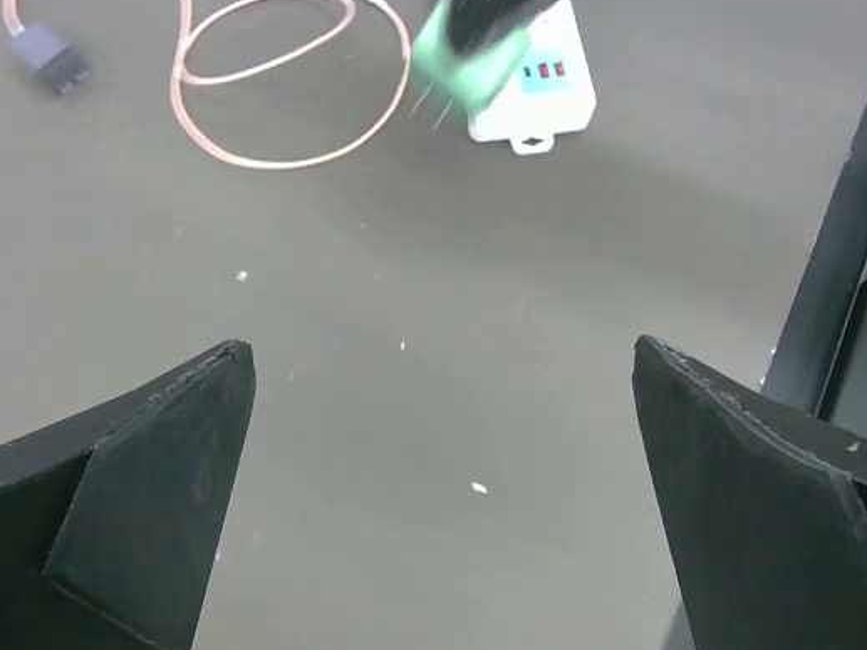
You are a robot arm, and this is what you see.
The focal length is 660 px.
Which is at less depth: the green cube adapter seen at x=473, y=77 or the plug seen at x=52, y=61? The green cube adapter is closest.
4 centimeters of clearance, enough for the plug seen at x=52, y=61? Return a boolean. true
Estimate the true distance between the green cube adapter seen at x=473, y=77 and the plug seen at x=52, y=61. Roughly 30.8 centimeters in a straight line.
